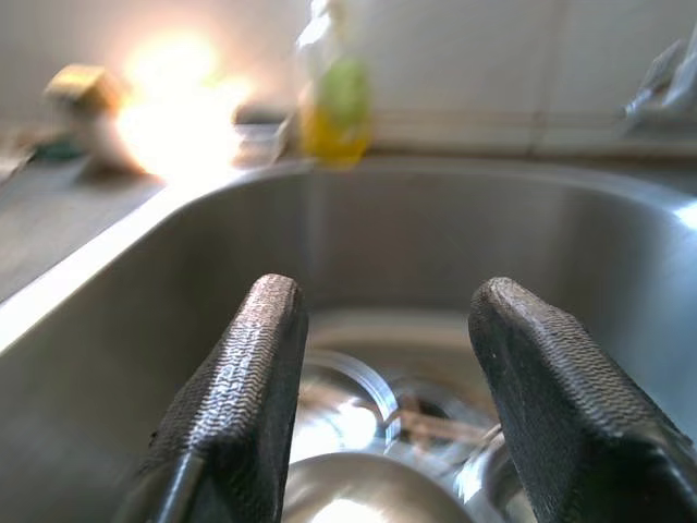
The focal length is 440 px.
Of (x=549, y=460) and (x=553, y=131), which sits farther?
(x=553, y=131)

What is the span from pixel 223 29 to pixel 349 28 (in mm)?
156

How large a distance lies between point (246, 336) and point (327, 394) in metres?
0.387

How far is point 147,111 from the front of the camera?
1.445 ft

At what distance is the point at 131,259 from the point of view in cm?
30.2

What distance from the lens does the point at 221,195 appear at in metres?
0.405

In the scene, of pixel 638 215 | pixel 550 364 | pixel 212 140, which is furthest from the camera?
pixel 212 140

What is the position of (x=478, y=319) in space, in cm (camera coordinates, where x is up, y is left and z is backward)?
(-1.4, -2.8, -9.7)

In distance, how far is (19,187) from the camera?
0.407m

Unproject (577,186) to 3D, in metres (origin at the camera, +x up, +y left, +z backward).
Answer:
(0.067, -0.218, -0.422)

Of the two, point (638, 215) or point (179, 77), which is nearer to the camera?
point (638, 215)

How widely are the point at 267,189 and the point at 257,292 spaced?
1.208ft

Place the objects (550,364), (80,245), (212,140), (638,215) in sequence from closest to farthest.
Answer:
(550,364) → (80,245) → (638,215) → (212,140)

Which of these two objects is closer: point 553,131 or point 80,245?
point 80,245

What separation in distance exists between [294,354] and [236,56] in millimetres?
490

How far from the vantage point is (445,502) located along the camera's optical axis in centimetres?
27.6

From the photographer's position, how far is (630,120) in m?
0.367

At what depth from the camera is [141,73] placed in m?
0.515

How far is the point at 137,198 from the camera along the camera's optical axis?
1.234 ft

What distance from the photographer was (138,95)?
52.7cm

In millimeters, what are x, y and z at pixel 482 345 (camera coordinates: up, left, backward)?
(-19, -29, -95)

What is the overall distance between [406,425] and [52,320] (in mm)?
297

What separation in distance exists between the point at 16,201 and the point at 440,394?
42.9cm
